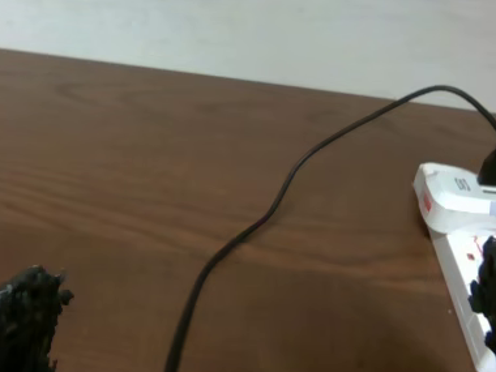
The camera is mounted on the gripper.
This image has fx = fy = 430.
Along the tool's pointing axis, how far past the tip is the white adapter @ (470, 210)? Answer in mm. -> 195 millimeters
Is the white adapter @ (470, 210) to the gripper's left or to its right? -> right
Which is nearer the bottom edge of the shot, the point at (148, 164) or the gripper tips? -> the gripper tips
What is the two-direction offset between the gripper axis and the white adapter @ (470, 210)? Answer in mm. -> right 161 millimeters / down 107 millimeters
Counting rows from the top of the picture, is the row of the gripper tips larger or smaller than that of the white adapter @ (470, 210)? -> larger
